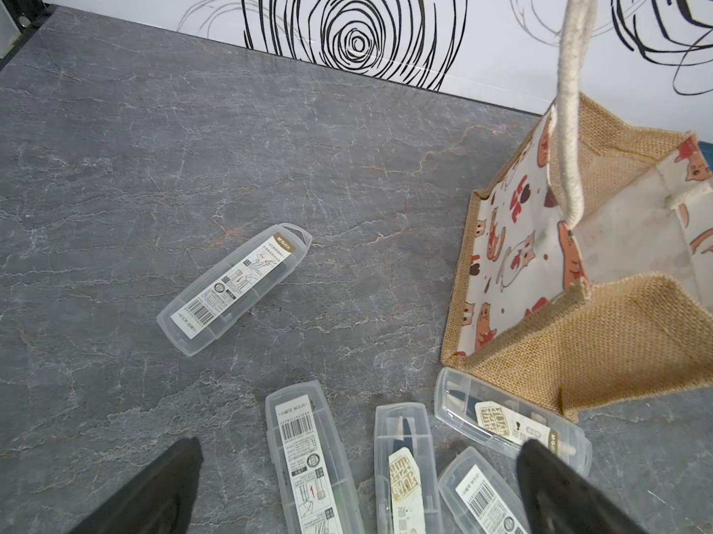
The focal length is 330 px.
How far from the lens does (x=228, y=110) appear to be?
390 mm

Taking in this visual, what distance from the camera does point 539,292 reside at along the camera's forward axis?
0.20 metres

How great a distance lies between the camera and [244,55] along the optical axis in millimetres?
445

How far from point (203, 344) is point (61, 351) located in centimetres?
9.9

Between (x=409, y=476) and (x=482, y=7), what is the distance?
0.54 meters

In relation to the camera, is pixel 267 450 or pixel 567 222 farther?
pixel 267 450

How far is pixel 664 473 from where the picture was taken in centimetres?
29.3

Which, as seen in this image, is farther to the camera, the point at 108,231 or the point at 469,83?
the point at 469,83

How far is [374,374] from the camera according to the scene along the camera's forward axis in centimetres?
28.1

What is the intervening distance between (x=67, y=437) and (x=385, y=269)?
10.51 inches

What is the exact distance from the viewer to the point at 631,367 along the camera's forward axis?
233 mm

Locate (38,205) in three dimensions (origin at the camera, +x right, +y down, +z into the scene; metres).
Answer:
(-0.277, -0.051, 0.288)

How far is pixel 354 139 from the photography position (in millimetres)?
412

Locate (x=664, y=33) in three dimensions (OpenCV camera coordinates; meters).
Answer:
(0.448, -0.319, 0.472)

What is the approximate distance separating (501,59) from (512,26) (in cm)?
4.2

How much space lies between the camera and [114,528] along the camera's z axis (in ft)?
0.21

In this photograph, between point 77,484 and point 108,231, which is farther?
point 108,231

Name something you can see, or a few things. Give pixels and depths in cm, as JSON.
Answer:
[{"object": "canvas bag", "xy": [614, 333], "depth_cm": 23.1}, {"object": "lone case", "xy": [237, 290], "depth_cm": 27.0}]
